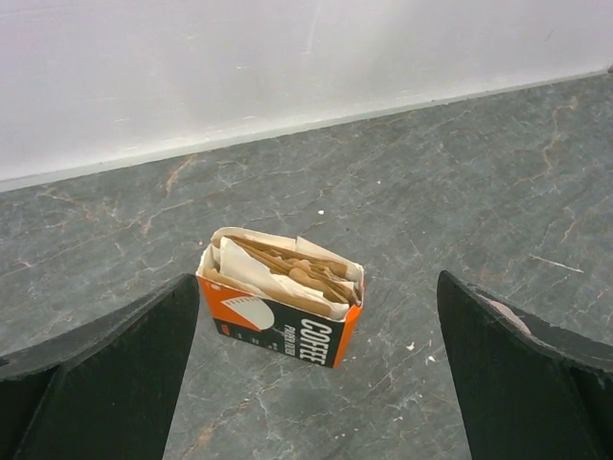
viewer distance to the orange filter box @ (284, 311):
14 in.
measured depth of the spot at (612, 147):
25 in.
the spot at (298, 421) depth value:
16 in.
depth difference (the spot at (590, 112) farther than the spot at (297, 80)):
4 in.
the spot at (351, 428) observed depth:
16 in.
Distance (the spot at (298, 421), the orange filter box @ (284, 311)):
5 in.
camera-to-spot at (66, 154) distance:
22 in.
